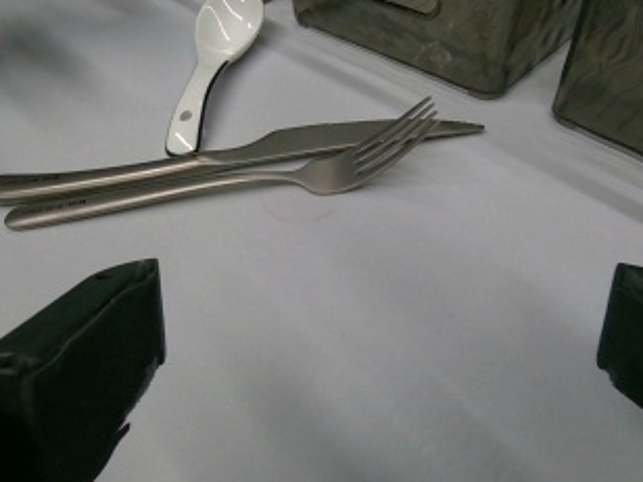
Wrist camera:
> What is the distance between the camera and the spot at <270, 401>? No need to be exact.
I'd estimate 0.14 m.
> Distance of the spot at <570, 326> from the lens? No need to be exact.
0.14 m.
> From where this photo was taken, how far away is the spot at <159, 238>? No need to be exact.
Roughly 0.19 m.
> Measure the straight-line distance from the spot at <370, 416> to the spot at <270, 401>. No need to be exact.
~0.03 m
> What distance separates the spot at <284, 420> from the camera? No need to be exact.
About 0.13 m.
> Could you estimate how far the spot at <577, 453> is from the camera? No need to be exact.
Close to 0.12 m.
